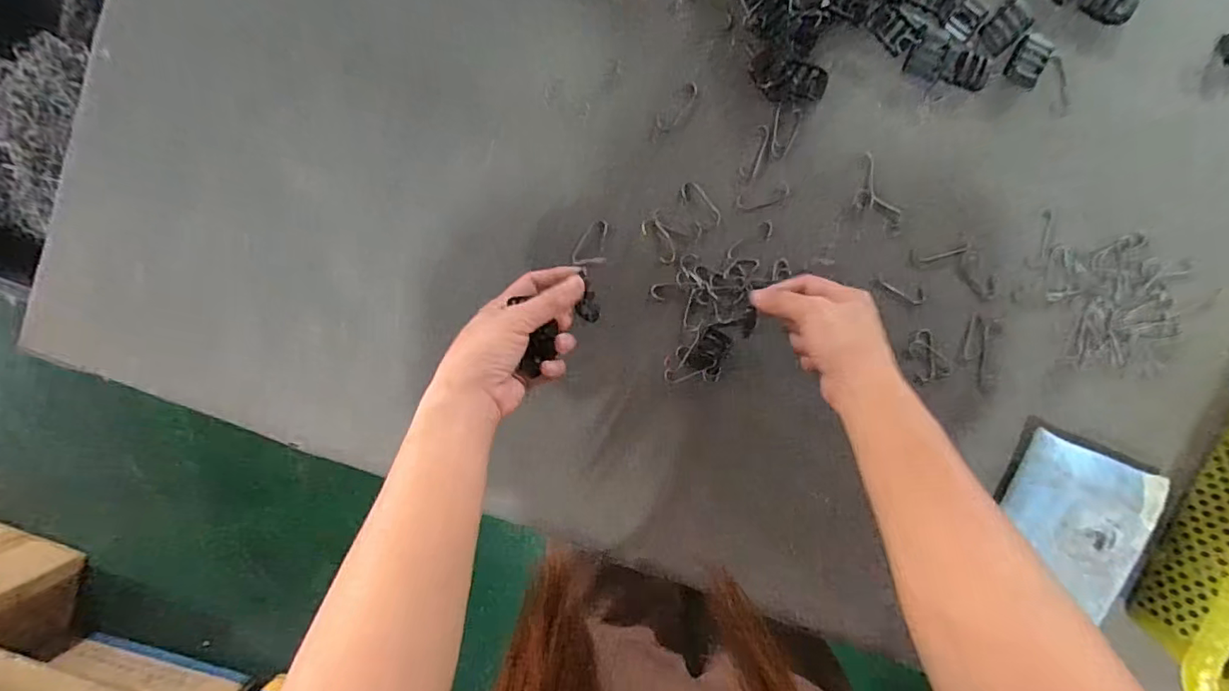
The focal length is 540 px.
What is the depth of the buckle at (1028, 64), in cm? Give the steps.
Edge pixels: (1042, 35), (1013, 84)
Actual size ≈ 4.4 cm
Size in pixels = √((1042 − 1013)² + (84 − 35)²) = 57 px
Distance from the camera = focal length × actual size / size in pixels = 540 × 4.4 / 57 = 41.7 cm
